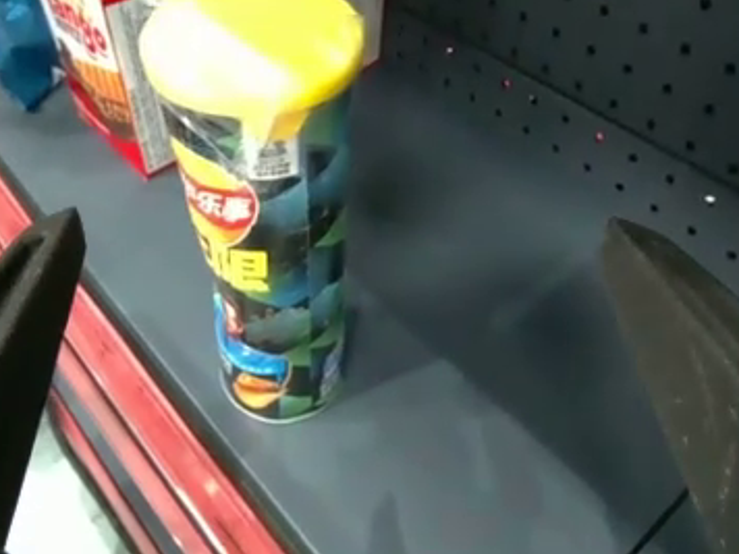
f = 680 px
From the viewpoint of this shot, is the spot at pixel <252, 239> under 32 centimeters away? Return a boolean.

True

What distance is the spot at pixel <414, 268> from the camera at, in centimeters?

42 centimeters

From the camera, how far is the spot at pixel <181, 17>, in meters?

0.21 meters

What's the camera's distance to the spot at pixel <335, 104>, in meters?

0.21 meters

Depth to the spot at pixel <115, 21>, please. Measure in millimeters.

367 millimeters

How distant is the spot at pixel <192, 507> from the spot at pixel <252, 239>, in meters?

0.20 meters

